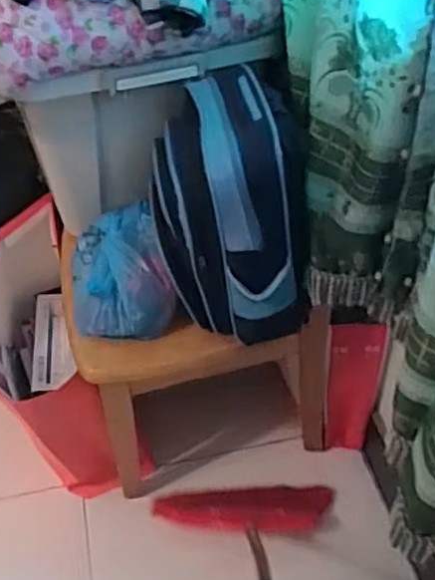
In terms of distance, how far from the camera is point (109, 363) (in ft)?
3.332

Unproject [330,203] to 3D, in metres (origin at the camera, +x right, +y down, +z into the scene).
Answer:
(0.153, -0.116, 0.924)

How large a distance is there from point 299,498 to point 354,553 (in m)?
0.150

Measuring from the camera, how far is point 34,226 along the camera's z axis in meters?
1.298

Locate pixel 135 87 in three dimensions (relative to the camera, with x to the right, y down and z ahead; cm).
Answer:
(-11.7, -28.8, 95.8)

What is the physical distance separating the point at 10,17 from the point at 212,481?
93.3 cm

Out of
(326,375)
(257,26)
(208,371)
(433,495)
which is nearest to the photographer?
(433,495)

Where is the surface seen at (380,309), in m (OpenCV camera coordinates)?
(0.238, 0.030, 0.996)

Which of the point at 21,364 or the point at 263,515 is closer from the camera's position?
the point at 263,515

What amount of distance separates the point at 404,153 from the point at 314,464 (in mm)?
758

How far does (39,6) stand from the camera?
2.737 ft

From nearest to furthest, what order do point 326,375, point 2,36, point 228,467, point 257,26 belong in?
point 2,36, point 257,26, point 326,375, point 228,467

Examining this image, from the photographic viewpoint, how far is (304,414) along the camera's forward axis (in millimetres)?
1335

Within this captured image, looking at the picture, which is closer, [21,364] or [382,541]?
[382,541]

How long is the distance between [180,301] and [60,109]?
33.3 cm

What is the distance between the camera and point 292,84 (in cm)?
96.0

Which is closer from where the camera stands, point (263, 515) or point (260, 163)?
point (260, 163)

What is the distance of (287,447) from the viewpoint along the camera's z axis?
137.7 centimetres

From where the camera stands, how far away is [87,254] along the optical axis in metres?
1.109

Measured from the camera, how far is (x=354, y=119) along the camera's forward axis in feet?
2.795

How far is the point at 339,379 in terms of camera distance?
121.5 cm

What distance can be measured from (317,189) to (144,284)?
0.279 m

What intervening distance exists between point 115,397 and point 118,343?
89mm
